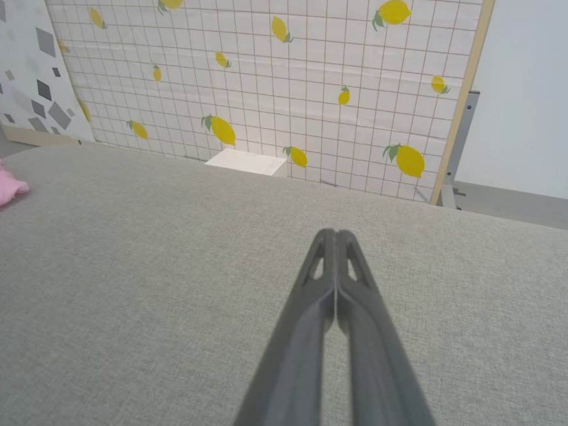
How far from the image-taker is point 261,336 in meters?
0.249

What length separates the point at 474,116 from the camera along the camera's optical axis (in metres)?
0.872

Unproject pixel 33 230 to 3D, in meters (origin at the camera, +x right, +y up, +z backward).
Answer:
(-0.267, -0.018, -0.371)

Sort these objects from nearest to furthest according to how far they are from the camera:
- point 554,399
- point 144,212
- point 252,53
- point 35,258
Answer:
point 554,399 → point 35,258 → point 144,212 → point 252,53

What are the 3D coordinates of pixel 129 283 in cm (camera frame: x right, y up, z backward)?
(-13.4, -6.2, -29.8)

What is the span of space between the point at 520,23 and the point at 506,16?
0.040m

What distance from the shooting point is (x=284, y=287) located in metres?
0.286

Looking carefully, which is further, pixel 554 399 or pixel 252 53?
pixel 252 53

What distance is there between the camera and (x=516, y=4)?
69.7cm

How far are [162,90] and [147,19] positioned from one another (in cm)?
19.7

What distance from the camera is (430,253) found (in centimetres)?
31.7

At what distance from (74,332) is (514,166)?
1.101m

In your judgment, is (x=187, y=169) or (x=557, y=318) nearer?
(x=557, y=318)

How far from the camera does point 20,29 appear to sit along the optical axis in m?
1.125

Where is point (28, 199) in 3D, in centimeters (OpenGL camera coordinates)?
(-31.4, 1.7, -42.6)

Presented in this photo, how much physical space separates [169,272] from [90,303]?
0.209 ft

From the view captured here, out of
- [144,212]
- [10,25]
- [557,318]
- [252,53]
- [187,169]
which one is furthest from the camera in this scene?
[10,25]

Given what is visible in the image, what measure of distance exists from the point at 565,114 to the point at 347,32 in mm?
642

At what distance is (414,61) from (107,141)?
3.655 feet

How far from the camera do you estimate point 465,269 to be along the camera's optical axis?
29.7 cm

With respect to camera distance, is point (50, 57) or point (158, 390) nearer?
point (158, 390)

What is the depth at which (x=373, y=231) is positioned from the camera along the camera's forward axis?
35.1cm

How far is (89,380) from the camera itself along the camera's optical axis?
0.231 metres
